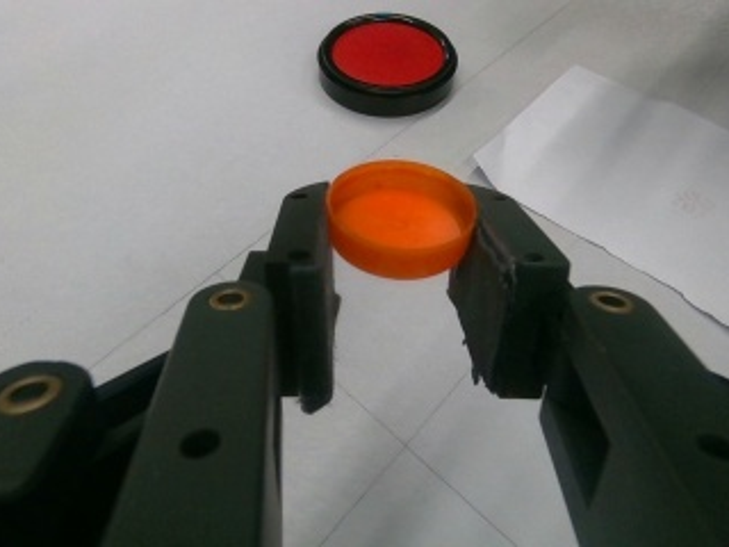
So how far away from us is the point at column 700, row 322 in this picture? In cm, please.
Roughly 17.8 cm
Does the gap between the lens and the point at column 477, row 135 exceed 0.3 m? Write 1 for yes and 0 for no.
0
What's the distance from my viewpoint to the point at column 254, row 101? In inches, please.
Roughly 9.4 in
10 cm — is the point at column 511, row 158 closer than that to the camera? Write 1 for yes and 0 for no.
0
